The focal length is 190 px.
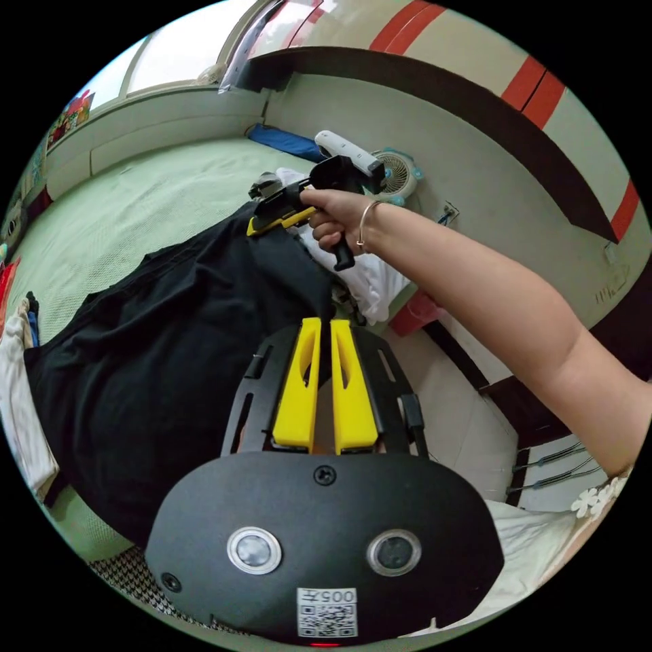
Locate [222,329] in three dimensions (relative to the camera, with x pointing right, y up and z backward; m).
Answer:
(-0.152, 0.004, -0.250)

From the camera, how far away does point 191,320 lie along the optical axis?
0.781 ft

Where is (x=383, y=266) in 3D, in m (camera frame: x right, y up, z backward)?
(0.106, 0.125, -0.346)

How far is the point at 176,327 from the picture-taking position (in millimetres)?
225

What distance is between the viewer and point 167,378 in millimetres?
195

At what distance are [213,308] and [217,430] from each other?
0.17 metres

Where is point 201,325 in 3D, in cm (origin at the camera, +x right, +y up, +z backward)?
(-18.4, 0.9, -24.1)

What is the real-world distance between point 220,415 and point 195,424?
0.04 m

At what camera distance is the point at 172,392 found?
0.19 meters

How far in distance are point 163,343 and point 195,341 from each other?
0.168ft

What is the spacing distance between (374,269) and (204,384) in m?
0.33

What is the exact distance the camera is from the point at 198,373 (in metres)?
0.21

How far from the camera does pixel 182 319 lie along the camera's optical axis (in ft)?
0.76

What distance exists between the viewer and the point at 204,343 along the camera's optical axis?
23.3 centimetres

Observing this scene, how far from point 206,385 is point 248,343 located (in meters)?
0.08

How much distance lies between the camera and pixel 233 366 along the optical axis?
0.782ft

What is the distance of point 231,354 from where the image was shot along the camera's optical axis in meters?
0.24

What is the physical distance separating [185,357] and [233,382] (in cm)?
7.7
